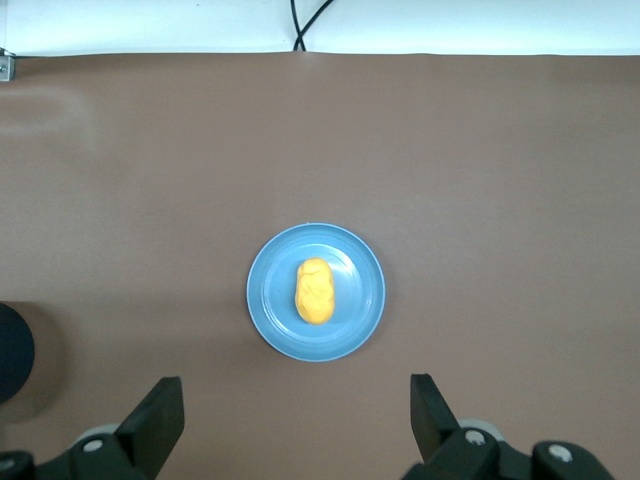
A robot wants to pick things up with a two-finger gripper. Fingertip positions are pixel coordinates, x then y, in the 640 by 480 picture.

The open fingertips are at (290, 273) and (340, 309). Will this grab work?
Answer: Yes

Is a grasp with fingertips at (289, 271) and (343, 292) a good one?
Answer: Yes

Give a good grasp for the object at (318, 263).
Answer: [[290, 290], [340, 290]]

